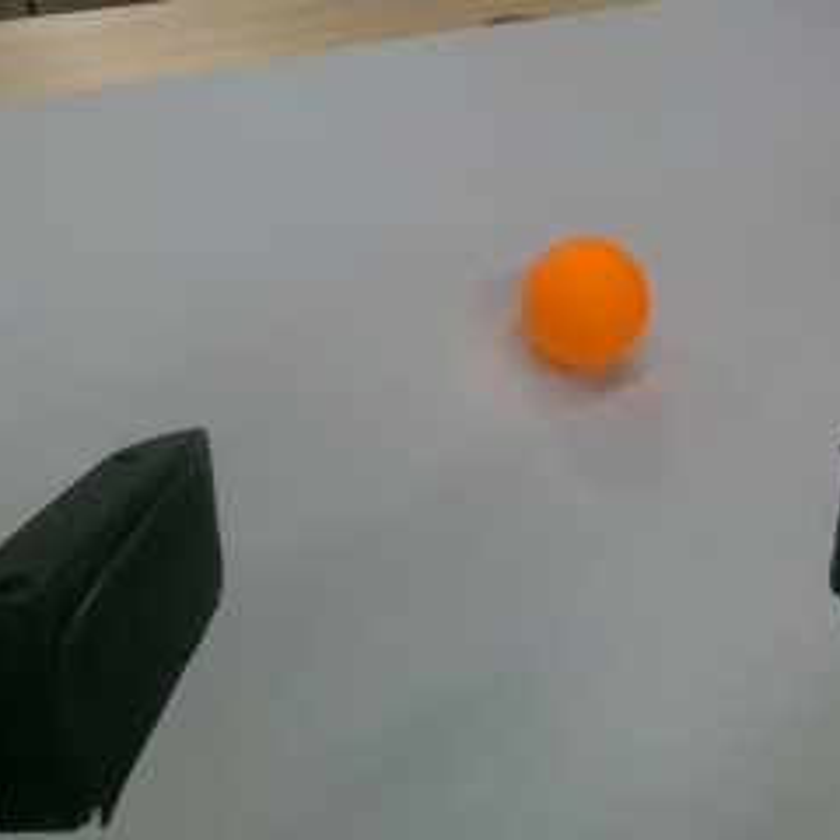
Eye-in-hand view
The orange ping-pong ball near x=582, y=306 has a width of 3.6 centimetres.
